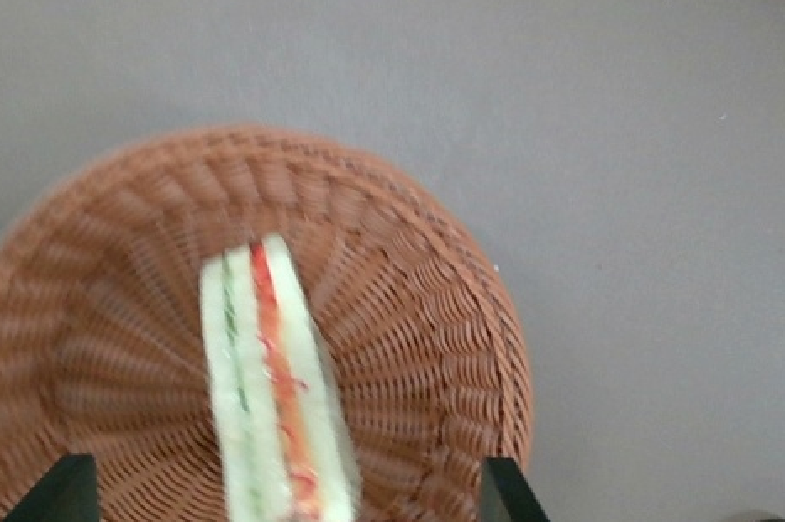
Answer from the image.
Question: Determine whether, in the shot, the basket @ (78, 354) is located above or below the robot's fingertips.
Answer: above

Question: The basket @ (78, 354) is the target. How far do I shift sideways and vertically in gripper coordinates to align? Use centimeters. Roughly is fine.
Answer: left: 13; down: 3

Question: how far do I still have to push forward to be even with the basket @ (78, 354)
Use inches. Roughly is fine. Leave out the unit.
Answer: 8

